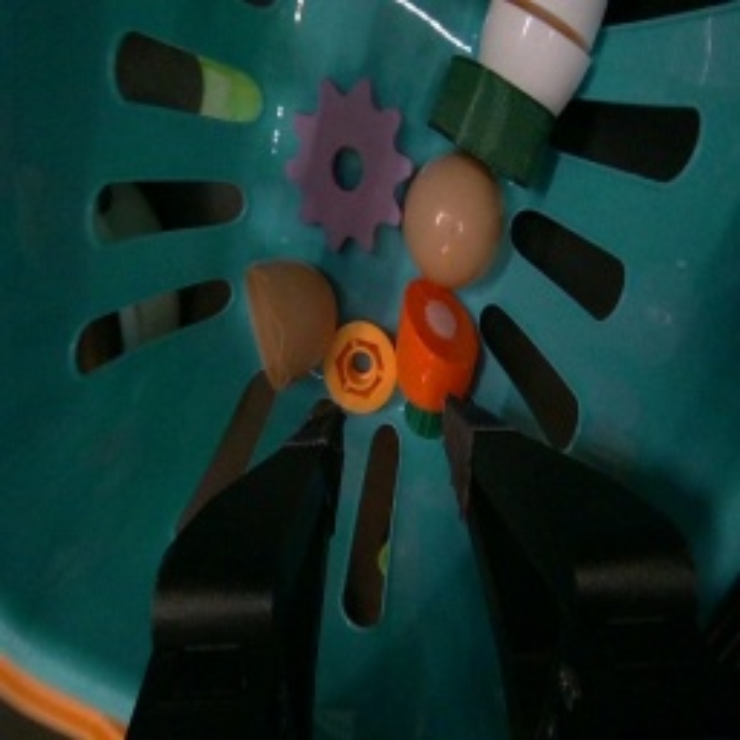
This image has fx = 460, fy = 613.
Q1. which is deeper the spot at [293, 489] or the spot at [628, 556]
[A] the spot at [628, 556]
[B] the spot at [293, 489]
A1. B

Q2. Give me the depth of the spot at [250, 541].
[A] 21 mm
[B] 78 mm
[C] 149 mm
[D] 41 mm
A2. B

Q3. Distance of the spot at [631, 611] from the lens?
[A] 177 mm
[B] 112 mm
[C] 71 mm
A3. C

